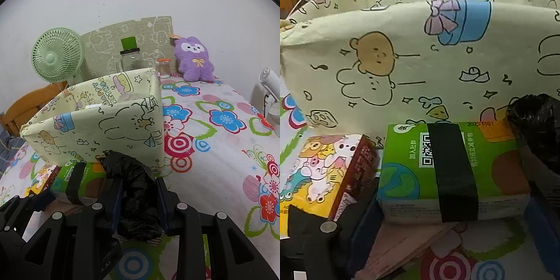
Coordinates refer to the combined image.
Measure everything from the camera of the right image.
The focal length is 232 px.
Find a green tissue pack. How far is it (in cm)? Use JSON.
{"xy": [451, 171], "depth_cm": 10.9}
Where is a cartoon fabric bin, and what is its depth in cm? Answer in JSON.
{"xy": [443, 54], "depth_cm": 10.4}
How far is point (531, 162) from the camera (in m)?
0.116
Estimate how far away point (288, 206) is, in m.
0.095
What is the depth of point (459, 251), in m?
0.111
